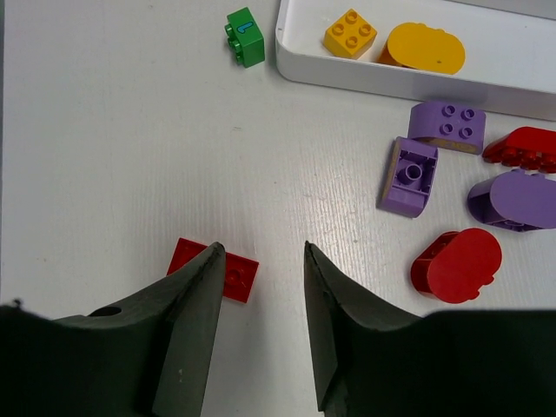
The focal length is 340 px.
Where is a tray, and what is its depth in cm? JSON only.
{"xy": [506, 74], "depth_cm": 30.1}
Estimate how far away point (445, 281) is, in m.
0.25
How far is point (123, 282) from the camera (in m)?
0.28
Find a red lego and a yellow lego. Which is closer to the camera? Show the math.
Red lego: pixel (460, 262), depth ≈ 24.8 cm
Yellow lego: pixel (350, 36), depth ≈ 28.0 cm
Depths: 24.8 < 28.0
Answer: red lego
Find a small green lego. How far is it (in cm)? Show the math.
Location: (246, 41)
Edges: (229, 45), (260, 31)
Size in pixels = √((260 - 229)² + (45 - 31)²) = 34 px
Physical size ≈ 2.8 cm
Depth = focal length · physical size / size in pixels = 340 · 2.8 / 34 = 28.0 cm
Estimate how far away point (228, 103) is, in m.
0.30
